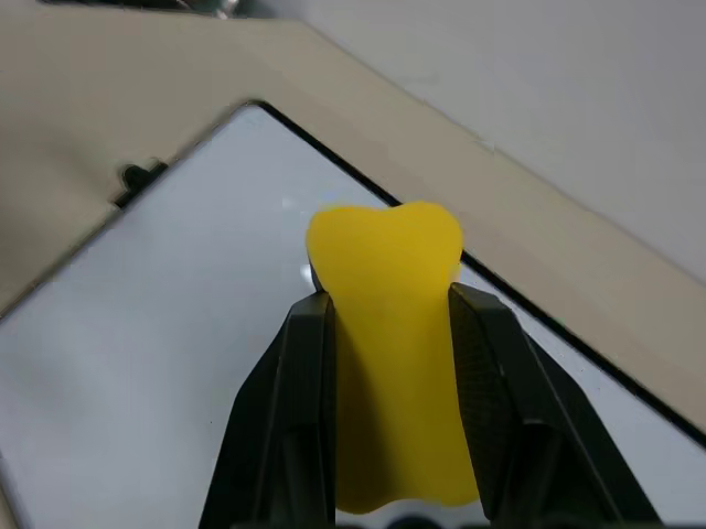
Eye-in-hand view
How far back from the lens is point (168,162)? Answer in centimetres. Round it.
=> 22 cm, roughly.
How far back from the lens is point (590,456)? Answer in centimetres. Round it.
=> 6 cm, roughly.
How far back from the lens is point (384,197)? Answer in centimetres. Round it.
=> 20 cm, roughly.
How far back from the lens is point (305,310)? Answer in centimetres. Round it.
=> 8 cm, roughly.
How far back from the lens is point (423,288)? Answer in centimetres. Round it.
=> 10 cm, roughly.
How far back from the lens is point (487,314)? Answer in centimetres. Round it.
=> 8 cm, roughly.
